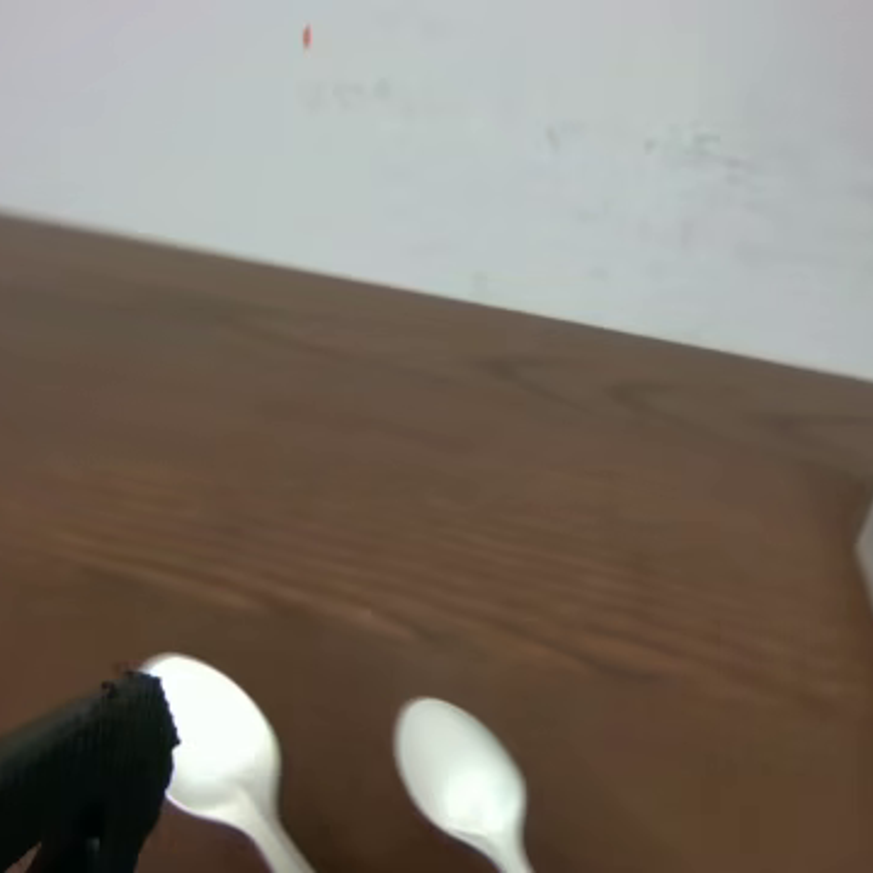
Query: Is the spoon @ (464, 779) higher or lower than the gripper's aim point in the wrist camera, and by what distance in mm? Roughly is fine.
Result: 148 mm down.
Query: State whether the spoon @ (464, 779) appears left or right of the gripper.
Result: Left.
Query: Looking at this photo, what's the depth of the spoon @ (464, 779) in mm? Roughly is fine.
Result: 266 mm.
